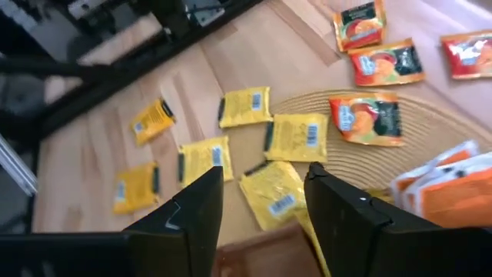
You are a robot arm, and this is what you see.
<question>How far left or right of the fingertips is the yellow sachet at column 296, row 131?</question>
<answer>Probably 52 millimetres to the right.</answer>
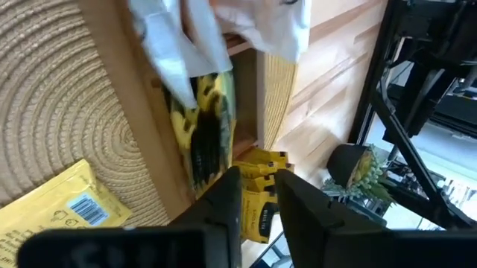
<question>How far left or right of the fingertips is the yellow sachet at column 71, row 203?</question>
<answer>Probably 112 millimetres to the left.</answer>
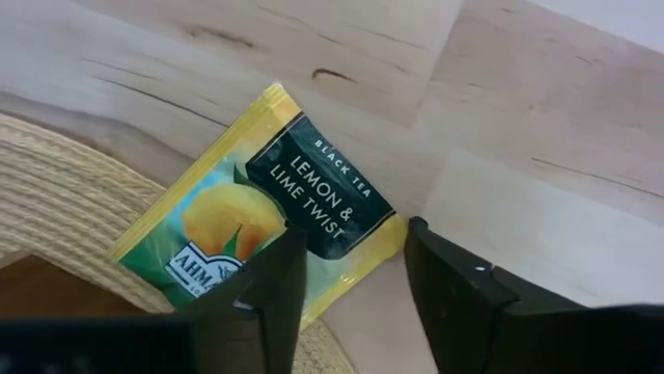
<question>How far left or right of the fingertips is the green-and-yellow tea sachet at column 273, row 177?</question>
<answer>Probably 29 millimetres to the left.</answer>
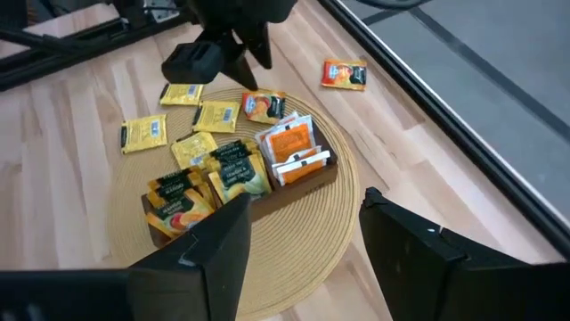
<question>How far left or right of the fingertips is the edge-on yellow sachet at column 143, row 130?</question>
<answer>Probably 243 millimetres to the left.</answer>
